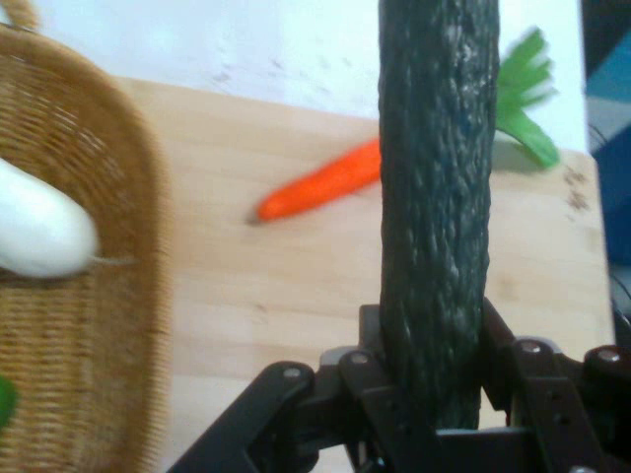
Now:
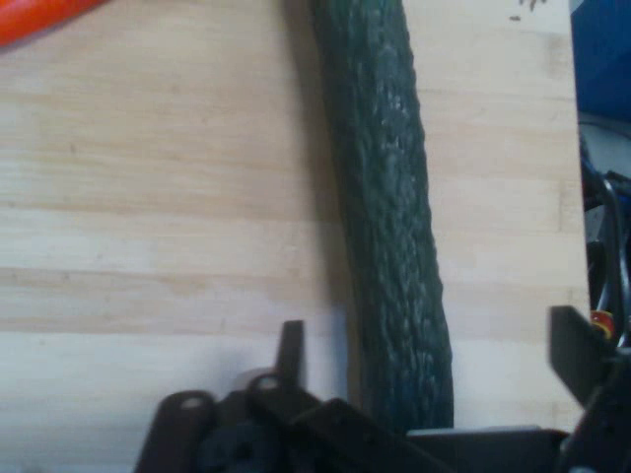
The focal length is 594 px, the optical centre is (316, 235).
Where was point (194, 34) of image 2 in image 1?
hidden
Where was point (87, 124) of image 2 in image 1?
[339, 263]
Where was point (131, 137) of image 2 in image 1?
[362, 272]
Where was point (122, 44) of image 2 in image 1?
[357, 219]
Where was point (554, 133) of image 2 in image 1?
[595, 287]
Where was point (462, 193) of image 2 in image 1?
[545, 318]
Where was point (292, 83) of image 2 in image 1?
hidden
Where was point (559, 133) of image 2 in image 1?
[598, 287]
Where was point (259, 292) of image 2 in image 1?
hidden
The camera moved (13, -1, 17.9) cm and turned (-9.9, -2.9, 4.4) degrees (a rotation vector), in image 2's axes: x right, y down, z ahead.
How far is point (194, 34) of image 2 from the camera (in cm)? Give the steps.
In image 1: hidden, so can't triangulate
Depth by eye ≈ 25.8 cm
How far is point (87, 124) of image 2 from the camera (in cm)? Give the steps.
In image 1: (339, 263)
Lens distortion: small
With the camera's turn undone = (339, 263) rotated by (9.9, 2.9, -4.4) degrees = (368, 157)
Disparity in x = 368 - 87 = 281 px
Pixels from centre = 368 - 316 = 52 px
Depth = (focal length · move right - pixels from centre · move ahead) / disparity = (594 · 13 - 52 · 17.9) / 281 = (7722 - 930.8) / 281 = 6791.2 / 281 = 24.2 cm
